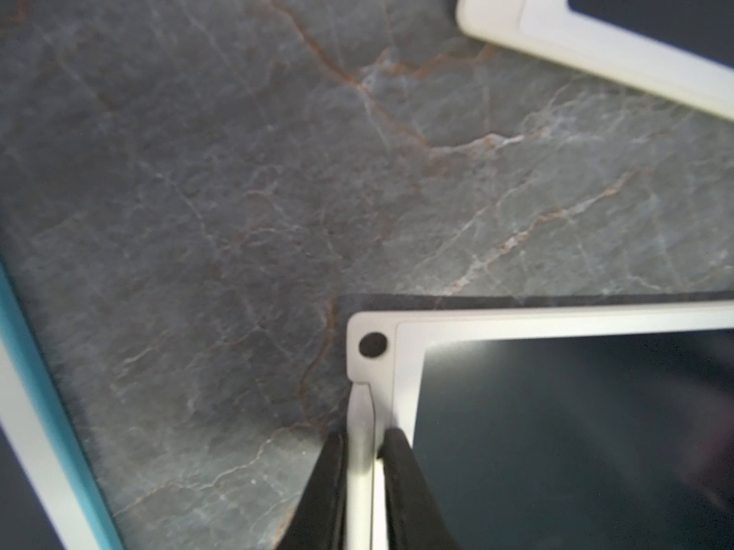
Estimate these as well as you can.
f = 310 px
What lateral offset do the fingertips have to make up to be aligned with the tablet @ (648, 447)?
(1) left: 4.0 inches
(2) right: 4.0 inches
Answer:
2
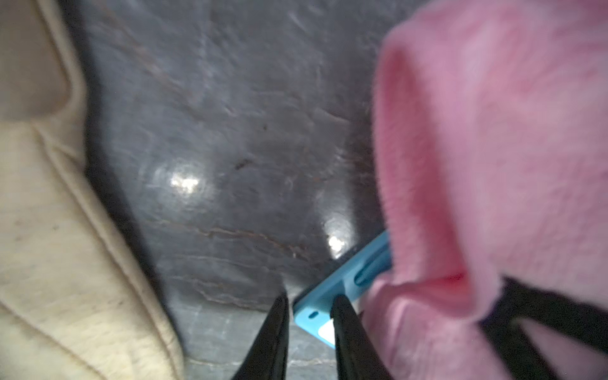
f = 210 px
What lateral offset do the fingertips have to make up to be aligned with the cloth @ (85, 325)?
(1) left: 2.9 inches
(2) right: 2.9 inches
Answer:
1
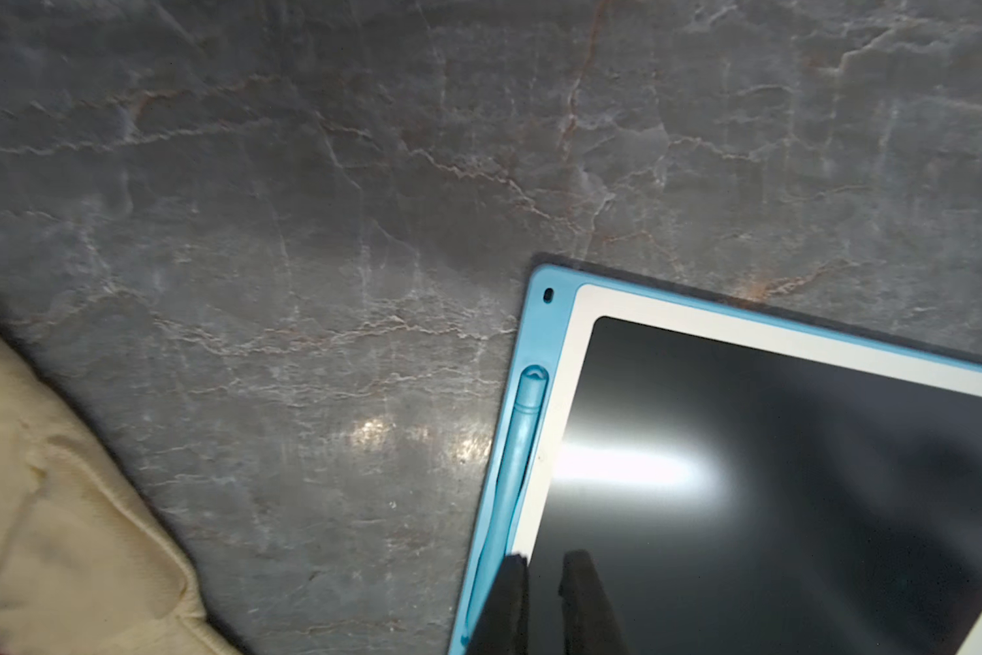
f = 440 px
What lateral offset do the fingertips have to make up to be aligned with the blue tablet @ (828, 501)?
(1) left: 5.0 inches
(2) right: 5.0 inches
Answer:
2
